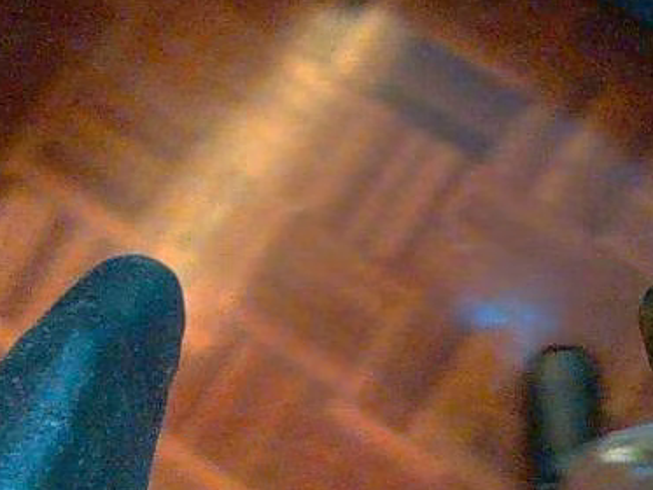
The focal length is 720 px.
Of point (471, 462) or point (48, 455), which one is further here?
point (471, 462)

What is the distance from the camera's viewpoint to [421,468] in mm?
665

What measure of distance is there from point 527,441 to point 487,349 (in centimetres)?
9.6

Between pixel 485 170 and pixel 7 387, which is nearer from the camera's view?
pixel 7 387

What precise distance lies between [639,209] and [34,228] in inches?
23.18

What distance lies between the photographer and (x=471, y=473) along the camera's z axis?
66.2 cm

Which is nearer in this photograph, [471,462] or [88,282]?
[88,282]

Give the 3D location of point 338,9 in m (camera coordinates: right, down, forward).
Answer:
(0.013, -0.230, 0.690)

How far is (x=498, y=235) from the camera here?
66.9 centimetres

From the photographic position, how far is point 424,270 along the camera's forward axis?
668 mm

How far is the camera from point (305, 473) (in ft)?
2.179

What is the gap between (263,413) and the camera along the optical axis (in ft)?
2.184

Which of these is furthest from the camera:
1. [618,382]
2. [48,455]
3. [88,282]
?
[618,382]

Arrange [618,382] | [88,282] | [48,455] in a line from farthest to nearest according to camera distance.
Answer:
[618,382] > [88,282] > [48,455]

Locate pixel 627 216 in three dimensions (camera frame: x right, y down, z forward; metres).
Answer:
(0.293, -0.028, 0.667)

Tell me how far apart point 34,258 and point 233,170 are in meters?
0.210

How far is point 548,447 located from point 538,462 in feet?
0.064

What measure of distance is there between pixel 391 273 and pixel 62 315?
59.7 centimetres

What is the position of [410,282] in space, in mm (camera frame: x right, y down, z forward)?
(81, 36, 667)

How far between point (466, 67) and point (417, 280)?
0.212m

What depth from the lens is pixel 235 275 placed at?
674mm

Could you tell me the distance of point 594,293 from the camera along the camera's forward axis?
0.667 meters

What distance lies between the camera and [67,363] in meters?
0.069
